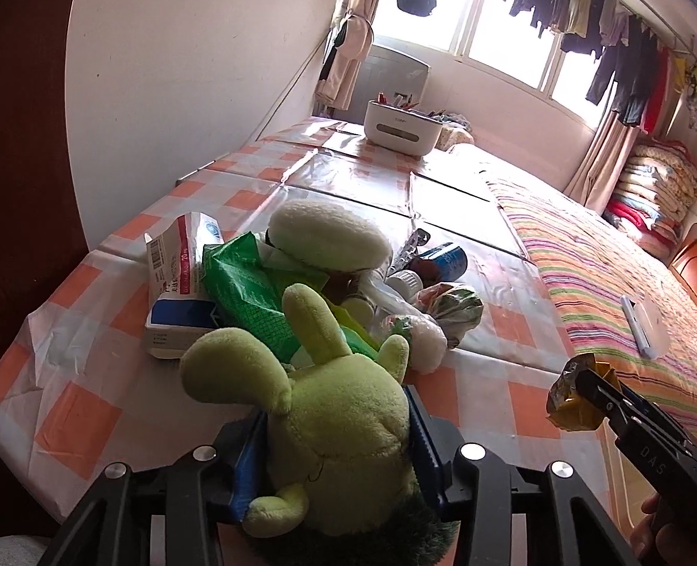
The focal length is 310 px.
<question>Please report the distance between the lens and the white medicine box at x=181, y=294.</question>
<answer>186 millimeters</answer>
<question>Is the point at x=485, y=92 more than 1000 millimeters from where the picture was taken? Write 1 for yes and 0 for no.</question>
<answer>1</answer>
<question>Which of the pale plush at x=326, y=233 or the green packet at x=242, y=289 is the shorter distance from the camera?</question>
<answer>The green packet</answer>
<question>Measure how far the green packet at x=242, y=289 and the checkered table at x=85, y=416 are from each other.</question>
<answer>142 millimeters</answer>
